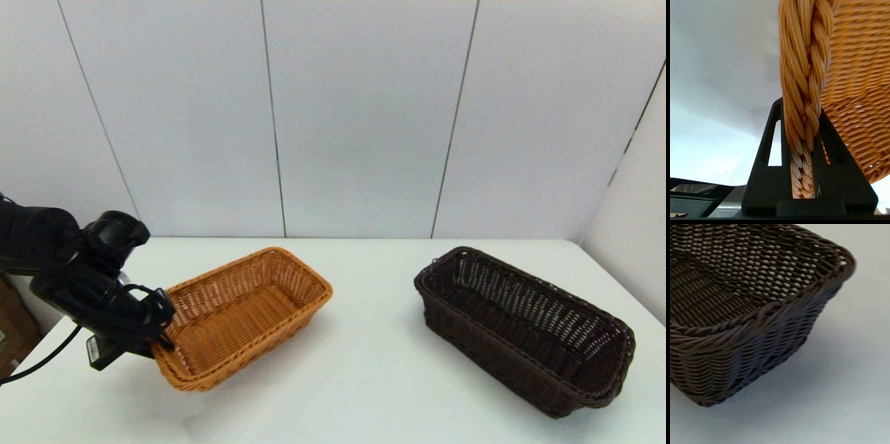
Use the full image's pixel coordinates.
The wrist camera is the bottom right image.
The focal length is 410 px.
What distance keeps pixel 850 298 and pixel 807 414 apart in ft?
0.617

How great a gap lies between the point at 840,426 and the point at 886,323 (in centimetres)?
15.8

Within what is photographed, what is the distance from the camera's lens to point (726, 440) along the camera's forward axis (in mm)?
323

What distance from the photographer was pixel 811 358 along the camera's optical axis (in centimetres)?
40.7

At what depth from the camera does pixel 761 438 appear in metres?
0.326

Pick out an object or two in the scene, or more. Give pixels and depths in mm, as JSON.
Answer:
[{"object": "dark basket", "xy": [699, 283], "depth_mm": 484}]

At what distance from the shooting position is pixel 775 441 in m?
0.326

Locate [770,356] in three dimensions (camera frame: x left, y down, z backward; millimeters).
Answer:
(9, 20, -363)

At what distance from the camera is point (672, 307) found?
44.6 cm

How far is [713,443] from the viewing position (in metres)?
0.319

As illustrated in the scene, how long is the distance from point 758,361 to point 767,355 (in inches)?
0.41

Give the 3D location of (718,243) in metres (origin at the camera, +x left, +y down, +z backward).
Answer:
(0.073, -0.105, -0.482)

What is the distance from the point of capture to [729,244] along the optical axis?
471 mm

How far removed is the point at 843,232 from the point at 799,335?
31.0 cm

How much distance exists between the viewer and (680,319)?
0.428m
